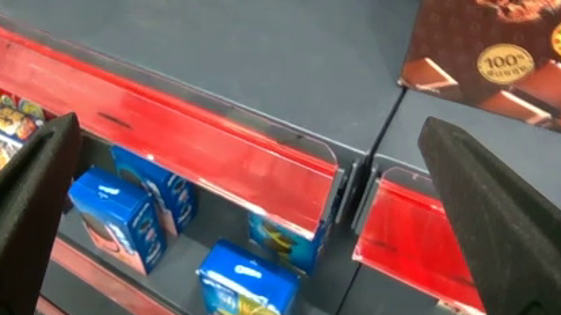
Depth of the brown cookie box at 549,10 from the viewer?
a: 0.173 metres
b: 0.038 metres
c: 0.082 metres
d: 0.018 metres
a: 0.173 metres
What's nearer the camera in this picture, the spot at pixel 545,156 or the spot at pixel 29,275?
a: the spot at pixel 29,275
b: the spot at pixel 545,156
a: the spot at pixel 29,275
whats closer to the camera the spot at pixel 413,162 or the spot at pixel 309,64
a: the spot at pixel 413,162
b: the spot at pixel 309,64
a: the spot at pixel 413,162
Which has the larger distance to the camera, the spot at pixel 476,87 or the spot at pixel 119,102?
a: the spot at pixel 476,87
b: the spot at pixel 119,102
b: the spot at pixel 119,102
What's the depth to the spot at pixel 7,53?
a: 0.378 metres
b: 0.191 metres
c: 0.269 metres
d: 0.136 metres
c: 0.269 metres
